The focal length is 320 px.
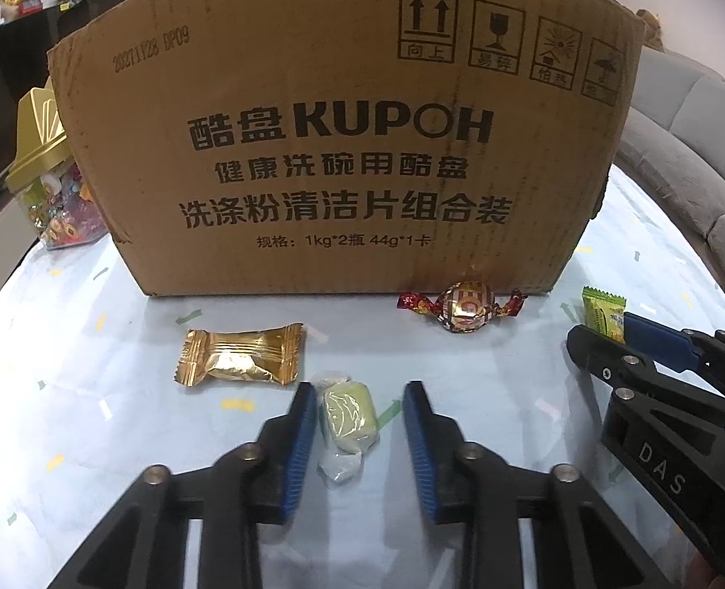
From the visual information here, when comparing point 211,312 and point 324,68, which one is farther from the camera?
point 211,312

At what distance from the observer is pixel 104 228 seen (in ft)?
0.698

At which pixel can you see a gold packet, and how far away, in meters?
(240, 354), 0.131 meters

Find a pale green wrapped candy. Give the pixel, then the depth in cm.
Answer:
(348,415), 11.3 cm

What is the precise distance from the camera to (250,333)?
0.139 metres

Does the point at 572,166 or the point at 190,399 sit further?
the point at 190,399

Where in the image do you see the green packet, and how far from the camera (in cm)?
(602, 312), 13.0 cm

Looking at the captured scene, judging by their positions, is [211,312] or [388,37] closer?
[388,37]

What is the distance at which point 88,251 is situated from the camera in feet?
0.662

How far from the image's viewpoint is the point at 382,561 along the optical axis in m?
0.082

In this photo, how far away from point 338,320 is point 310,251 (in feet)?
0.117

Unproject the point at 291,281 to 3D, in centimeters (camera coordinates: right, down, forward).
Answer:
(-3.3, -0.6, 15.0)

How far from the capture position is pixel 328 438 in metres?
0.113

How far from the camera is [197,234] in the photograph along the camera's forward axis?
0.126 meters

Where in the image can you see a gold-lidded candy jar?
(54, 189)

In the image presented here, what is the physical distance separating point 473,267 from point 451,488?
4.03 inches

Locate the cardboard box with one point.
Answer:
[341,125]

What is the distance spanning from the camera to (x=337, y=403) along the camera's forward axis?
117mm

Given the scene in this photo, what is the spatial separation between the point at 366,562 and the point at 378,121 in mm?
147

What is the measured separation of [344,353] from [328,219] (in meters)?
0.058

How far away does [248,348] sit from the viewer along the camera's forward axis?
0.133 meters

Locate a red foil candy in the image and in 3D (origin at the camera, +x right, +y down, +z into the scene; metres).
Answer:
(464, 305), at (0.046, 0.005, 0.140)

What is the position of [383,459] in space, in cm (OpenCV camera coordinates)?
(0.8, 6.1, 10.9)
